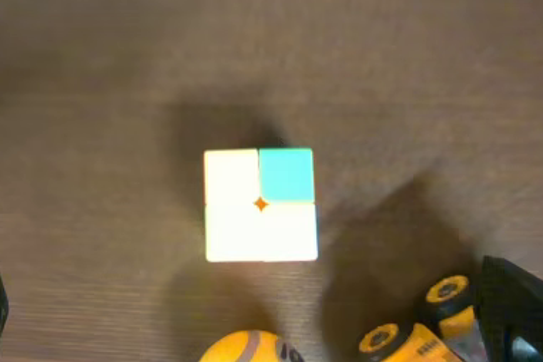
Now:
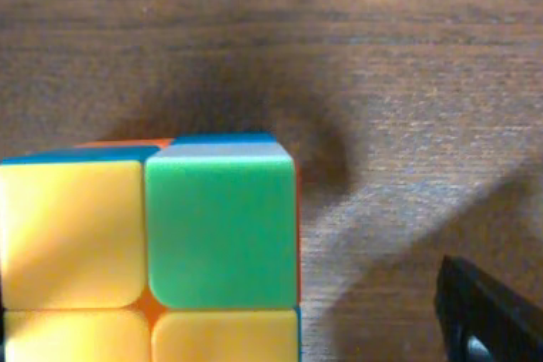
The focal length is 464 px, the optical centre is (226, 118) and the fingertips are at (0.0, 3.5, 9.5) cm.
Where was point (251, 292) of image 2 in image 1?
[298, 197]
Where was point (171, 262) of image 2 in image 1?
[269, 186]
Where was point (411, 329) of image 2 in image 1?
[372, 254]
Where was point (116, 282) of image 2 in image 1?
[249, 193]
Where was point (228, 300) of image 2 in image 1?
[290, 199]
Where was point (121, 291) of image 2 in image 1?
[251, 197]
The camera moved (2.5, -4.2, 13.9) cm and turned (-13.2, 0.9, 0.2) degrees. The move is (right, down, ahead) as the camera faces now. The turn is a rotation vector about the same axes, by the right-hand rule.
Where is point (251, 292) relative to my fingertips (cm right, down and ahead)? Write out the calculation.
In image 1: (298, 197)
Lens distortion: small
With the camera's turn undone = (298, 197) rotated by (13.2, -0.9, -0.2) degrees = (290, 89)
Shift in y = 89 - 292 = -203 px
Pixels from centre = 89 - 118 = -29 px
Depth = (focal length * move down - pixels from centre * move ahead) / shift = (464 * (-4.2) - (-29) * 13.9) / (-203) = (-1948.8 - (-403.1)) / (-203) = -1545.7 / (-203) = 7.6 cm
Right of the camera = (x - centre x) * depth / focal length = (251 - 226) * 7.6 / 464 = 0.4 cm
Down from the camera = (y - centre y) * depth / focal length = (292 - 118) * 7.6 / 464 = 2.8 cm
From the fingertips = (right, down, depth) - fingertips = (0.4, 2.8, 7.6) - (0.0, 3.5, 9.5) = (0.4, -0.7, -1.9) cm
Would the fingertips close on that exact spot? maybe
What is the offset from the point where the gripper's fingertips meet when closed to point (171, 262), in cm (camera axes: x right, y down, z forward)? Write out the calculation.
In image 1: (269, 186)
Lens distortion: small
With the camera's turn undone = (269, 186) rotated by (13.2, -0.9, -0.2) degrees = (261, 78)
Shift in y = 78 - 262 = -184 px
Pixels from centre = 78 - 118 = -40 px
Depth = (focal length * move down - pixels from centre * move ahead) / shift = (464 * (-4.2) - (-40) * 13.9) / (-184) = (-1948.8 - (-556)) / (-184) = -1392.8 / (-184) = 7.6 cm
Right of the camera = (x - centre x) * depth / focal length = (171 - 226) * 7.6 / 464 = -0.9 cm
Down from the camera = (y - centre y) * depth / focal length = (262 - 118) * 7.6 / 464 = 2.4 cm
From the fingertips = (right, down, depth) - fingertips = (-0.9, 2.4, 7.6) - (0.0, 3.5, 9.5) = (-0.9, -1.1, -1.9) cm
Would the fingertips close on that exact spot? no
